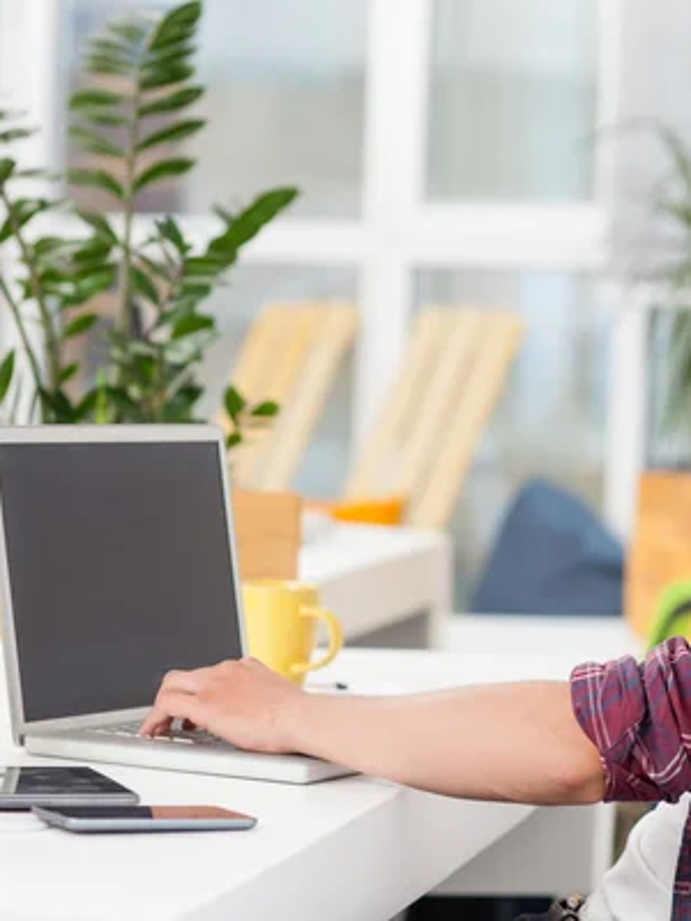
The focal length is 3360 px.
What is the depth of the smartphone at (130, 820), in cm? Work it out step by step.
Edges: (38, 818), (256, 820)
True size across the view ~ 14.3 cm
Size in the image = sqrt((256 - 38)**2 + (820 - 818)**2) = 218 px
Distance = focal length * true size / size in the image = 3360 * 14.3 / 218 = 220.4 cm
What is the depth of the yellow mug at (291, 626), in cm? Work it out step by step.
Edges: (295, 580), (296, 684)
True size across the view ~ 8.4 cm
Size in the image = sqrt((296 - 295)**2 + (684 - 580)**2) = 104 px
Distance = focal length * true size / size in the image = 3360 * 8.4 / 104 = 271.4 cm
